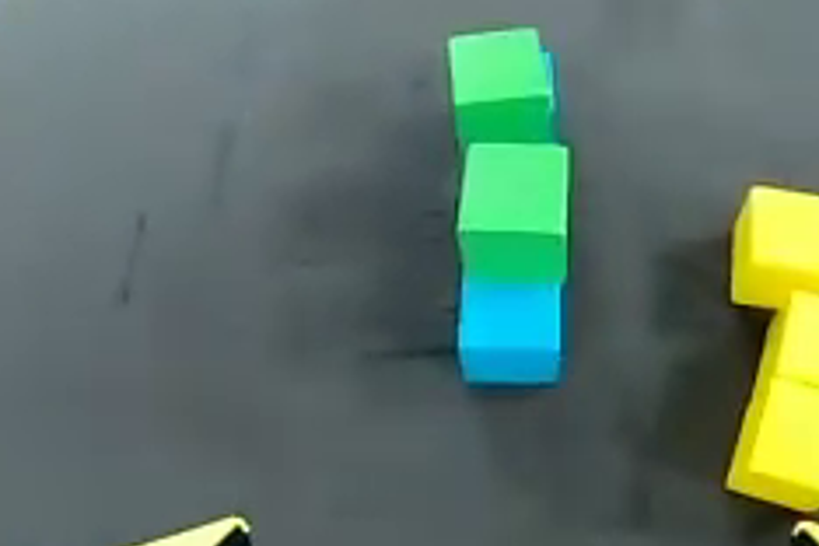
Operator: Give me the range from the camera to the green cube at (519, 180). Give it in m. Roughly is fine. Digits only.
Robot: 0.21
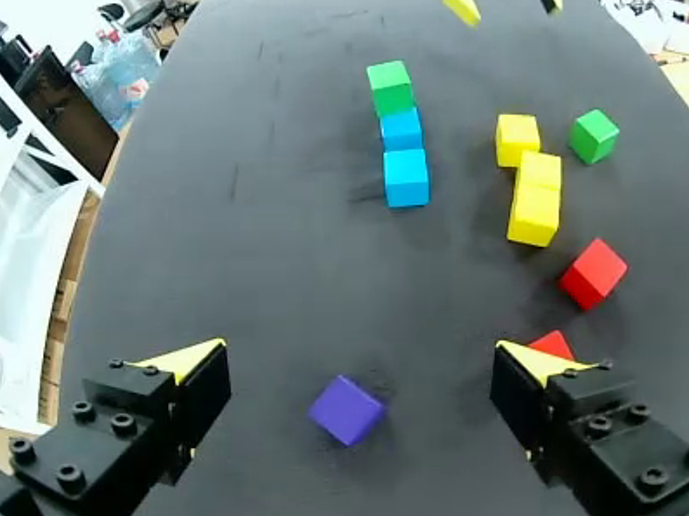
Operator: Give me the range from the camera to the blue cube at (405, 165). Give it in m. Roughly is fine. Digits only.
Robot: 0.26
